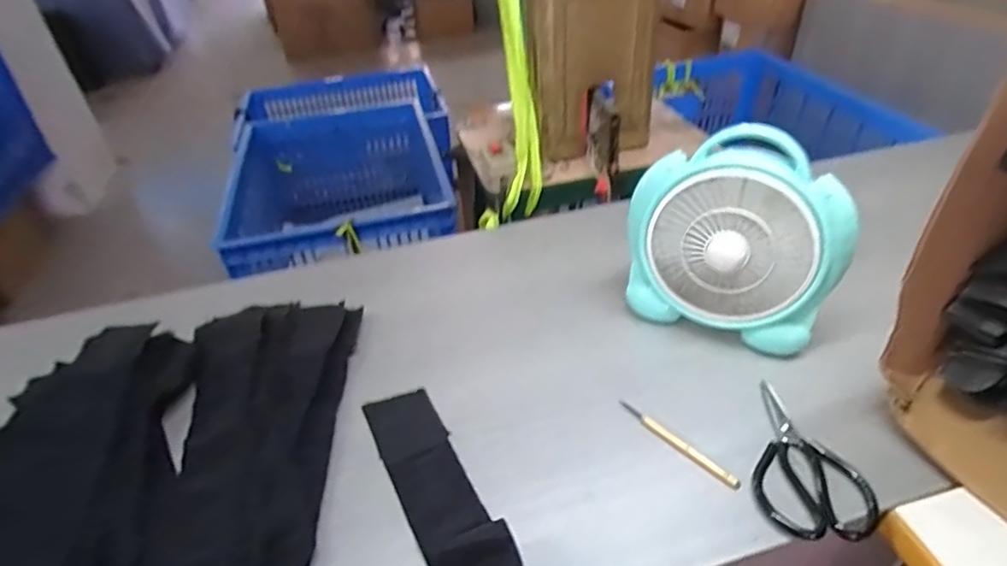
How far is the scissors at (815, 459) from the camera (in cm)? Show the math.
Edges: (760, 394), (880, 515)
Physical size across the view ≈ 17.4 cm
Size in pixels = √((880 − 760)² + (515 − 394)²) = 170 px
Focal length ≈ 560 px
Depth = focal length × physical size ÷ size in pixels = 560 × 17.4 ÷ 170 = 57.3 cm
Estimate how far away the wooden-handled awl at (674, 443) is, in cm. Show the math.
Edges: (618, 401), (739, 487)
Physical size across the view ≈ 15.8 cm
Size in pixels = √((739 − 618)² + (487 − 401)²) = 148 px
Depth = focal length × physical size ÷ size in pixels = 560 × 15.8 ÷ 148 = 59.8 cm
